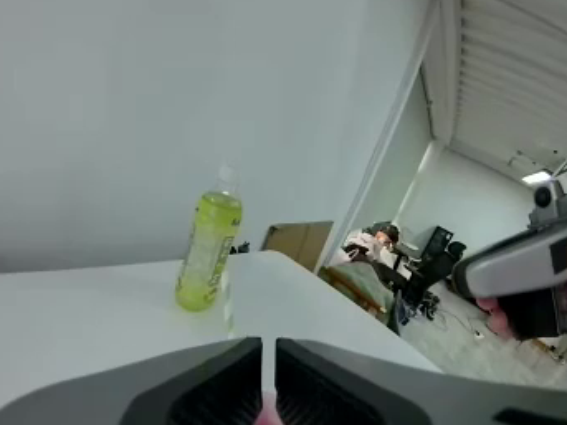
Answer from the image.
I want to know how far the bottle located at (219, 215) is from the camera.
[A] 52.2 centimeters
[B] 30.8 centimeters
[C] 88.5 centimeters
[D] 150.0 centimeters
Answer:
[B] 30.8 centimeters
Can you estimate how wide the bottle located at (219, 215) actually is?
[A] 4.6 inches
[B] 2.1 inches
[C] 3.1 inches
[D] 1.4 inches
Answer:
[B] 2.1 inches
